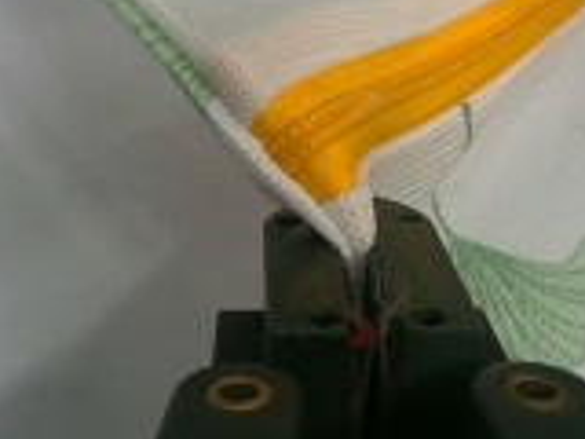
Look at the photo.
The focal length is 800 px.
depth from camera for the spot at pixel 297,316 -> Around 8.2 cm.
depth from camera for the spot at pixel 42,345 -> Around 12.5 cm.
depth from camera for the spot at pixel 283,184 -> Around 10.5 cm.
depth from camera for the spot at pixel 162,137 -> Around 14.3 cm.
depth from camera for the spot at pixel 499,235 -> Around 17.1 cm.
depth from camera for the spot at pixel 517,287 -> Around 16.6 cm.
